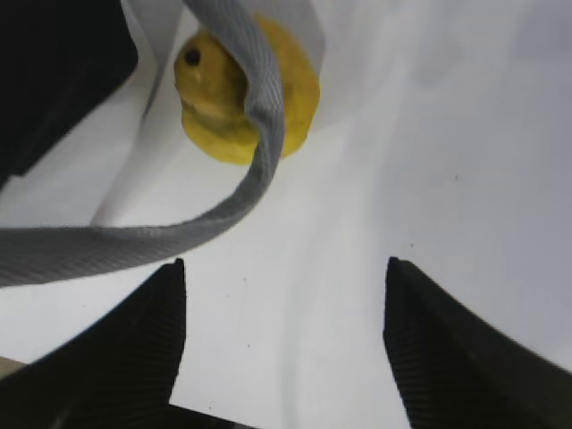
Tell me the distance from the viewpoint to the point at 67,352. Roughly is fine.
Close to 0.08 m.
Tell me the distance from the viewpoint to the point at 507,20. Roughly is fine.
Close to 0.26 m.
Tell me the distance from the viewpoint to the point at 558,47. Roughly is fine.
Close to 0.26 m.
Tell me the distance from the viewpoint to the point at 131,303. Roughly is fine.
Close to 0.09 m.
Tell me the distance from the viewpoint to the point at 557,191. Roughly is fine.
Close to 0.27 m.
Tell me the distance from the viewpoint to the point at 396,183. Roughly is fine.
Close to 0.27 m.
